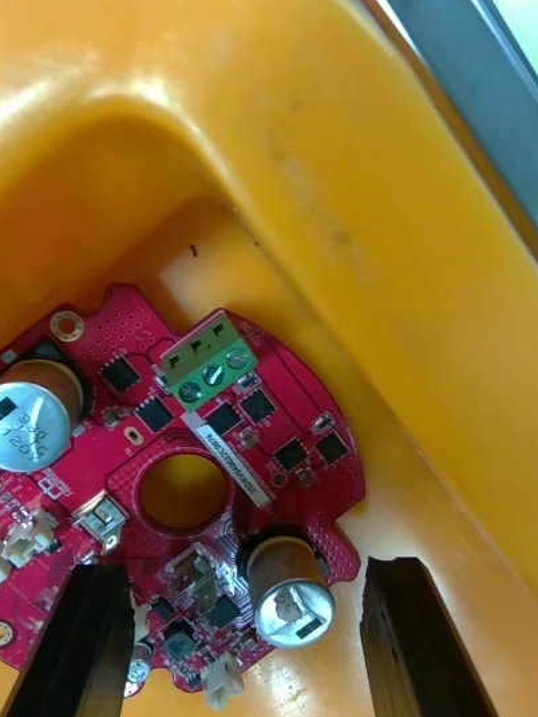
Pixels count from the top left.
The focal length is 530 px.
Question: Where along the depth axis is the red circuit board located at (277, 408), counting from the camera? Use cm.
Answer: In this image, the depth of the red circuit board located at (277, 408) is roughly 11.2 centimeters.

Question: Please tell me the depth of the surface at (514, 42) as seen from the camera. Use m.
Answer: Seen from the camera, the surface at (514, 42) lies at a depth of 0.095 meters.

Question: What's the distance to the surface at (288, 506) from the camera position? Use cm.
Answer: The surface at (288, 506) is at a depth of 11.8 centimeters.

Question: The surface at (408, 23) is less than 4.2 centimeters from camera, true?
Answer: nope

